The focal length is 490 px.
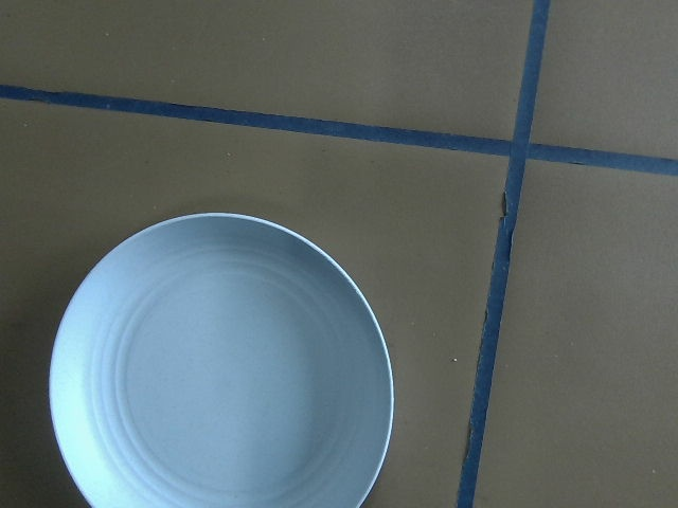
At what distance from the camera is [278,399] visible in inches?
13.12

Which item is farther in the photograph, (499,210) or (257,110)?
(257,110)

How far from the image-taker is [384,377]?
30.7 centimetres

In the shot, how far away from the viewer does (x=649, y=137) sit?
309 mm

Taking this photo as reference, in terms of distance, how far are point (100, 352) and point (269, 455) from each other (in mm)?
136

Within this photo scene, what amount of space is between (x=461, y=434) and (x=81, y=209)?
0.31 metres

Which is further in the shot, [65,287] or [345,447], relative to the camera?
[65,287]

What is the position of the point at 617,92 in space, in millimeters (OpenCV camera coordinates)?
(176, -102, 311)

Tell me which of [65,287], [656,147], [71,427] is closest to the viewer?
[656,147]

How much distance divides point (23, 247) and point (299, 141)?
22.0cm

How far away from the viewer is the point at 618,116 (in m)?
0.31

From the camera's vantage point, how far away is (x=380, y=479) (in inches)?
12.92

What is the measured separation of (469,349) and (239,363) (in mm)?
155

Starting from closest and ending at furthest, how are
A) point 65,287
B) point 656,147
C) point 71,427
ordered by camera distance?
point 656,147
point 71,427
point 65,287

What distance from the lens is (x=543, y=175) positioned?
0.32 m

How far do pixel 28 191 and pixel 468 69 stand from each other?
32.7cm

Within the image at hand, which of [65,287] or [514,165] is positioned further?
[65,287]

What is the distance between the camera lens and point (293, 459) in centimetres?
33.1

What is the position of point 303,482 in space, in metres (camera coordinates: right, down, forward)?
(-0.025, 0.153, 0.327)

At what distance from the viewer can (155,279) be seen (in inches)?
13.19

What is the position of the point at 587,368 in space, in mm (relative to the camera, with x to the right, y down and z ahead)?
(157, 74, 312)

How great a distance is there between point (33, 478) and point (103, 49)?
31.9cm

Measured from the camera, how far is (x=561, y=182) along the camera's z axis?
1.033 feet
